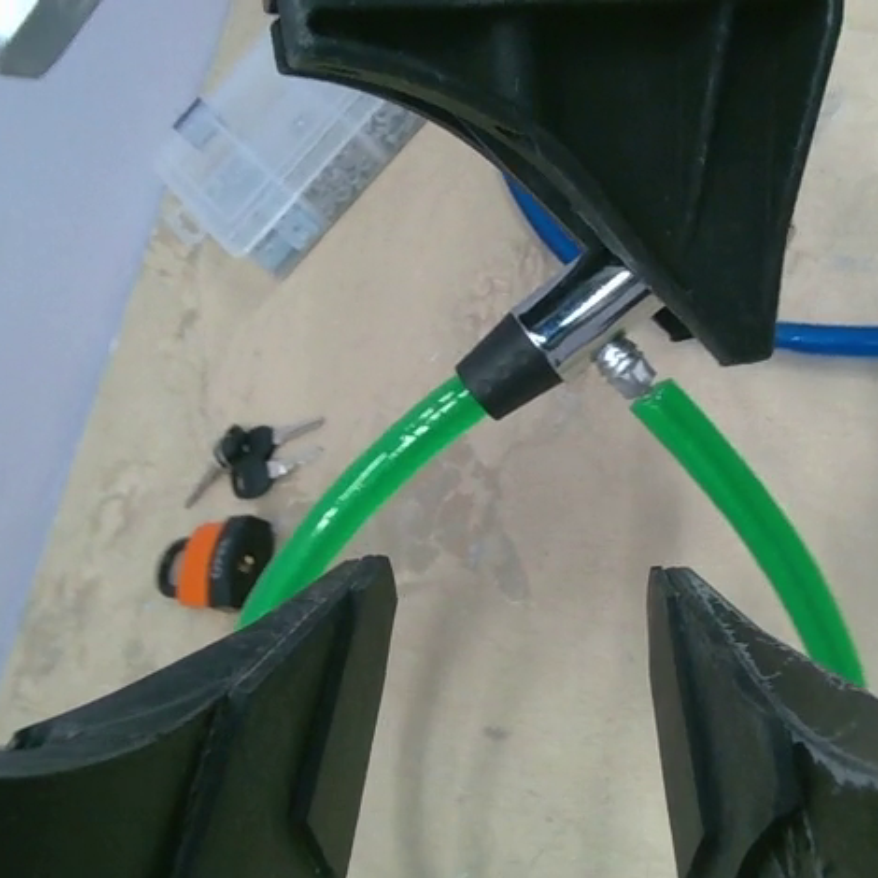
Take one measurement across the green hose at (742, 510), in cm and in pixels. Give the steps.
Actual size ≈ 9.1 cm
Edges: (654, 388), (862, 674)
Apparent size = √((862 − 654)² + (674 − 388)²) = 354 px
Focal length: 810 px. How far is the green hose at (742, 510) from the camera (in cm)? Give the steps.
Depth = focal length × actual size / apparent size = 810 × 9.1 / 354 = 20.8 cm
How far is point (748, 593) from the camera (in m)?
0.296
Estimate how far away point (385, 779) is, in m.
0.329
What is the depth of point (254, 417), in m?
0.447
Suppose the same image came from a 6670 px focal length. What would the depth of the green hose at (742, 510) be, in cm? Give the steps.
Depth = focal length × actual size / apparent size = 6670 × 9.1 / 354 = 171.5 cm
